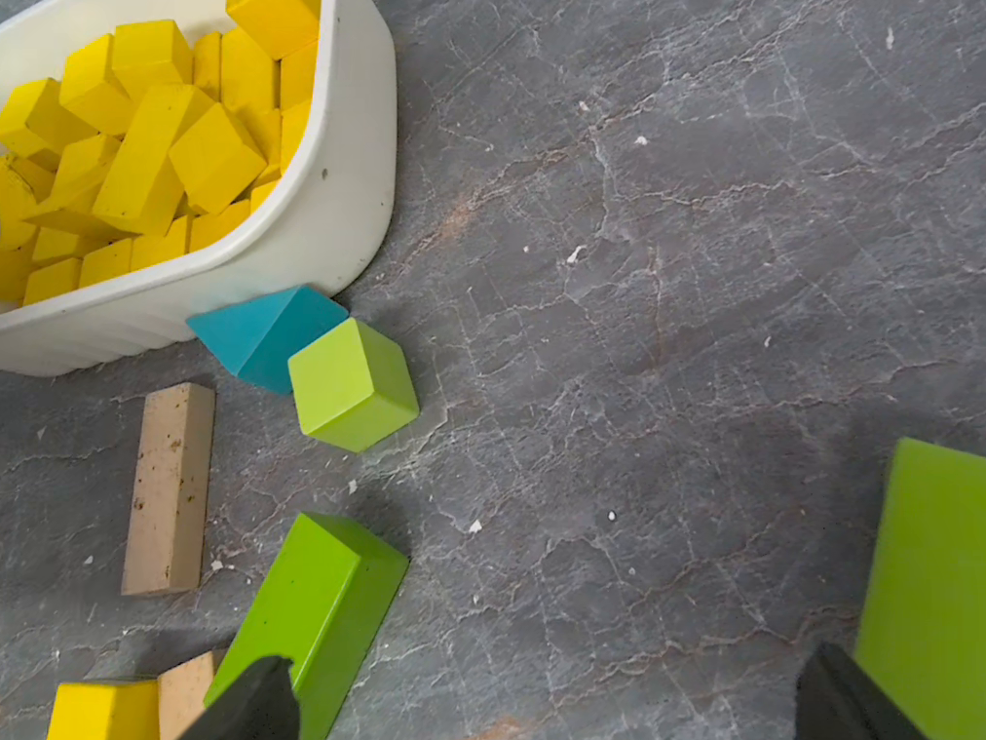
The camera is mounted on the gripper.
- Listing them left to right as the camera sees them, which should I name first, the green block @ [952, 565] or the yellow block @ [100, 736]? Answer in JSON.
- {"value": "the yellow block"}
- If this photo were rotated a quarter turn clockwise, would the yellow block @ [100, 736] end up above or below the green block @ [952, 565]? Answer in JSON.
- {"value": "above"}
- Rebuilding this photo as paper cutout layers, should the green block @ [952, 565] be placed behind the yellow block @ [100, 736]? Answer in JSON.
- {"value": "no"}
- If pixel rows were numbered from the bottom of the photo upward, which of the green block @ [952, 565] or the yellow block @ [100, 736] would sit on a higher-numbered row? Answer in JSON.
- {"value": "the green block"}
- Suppose someone stood far beyond both objects, looking straight back toward the camera. Which would be nearer to them, the yellow block @ [100, 736] or the green block @ [952, 565]? Answer in JSON.
- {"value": "the yellow block"}
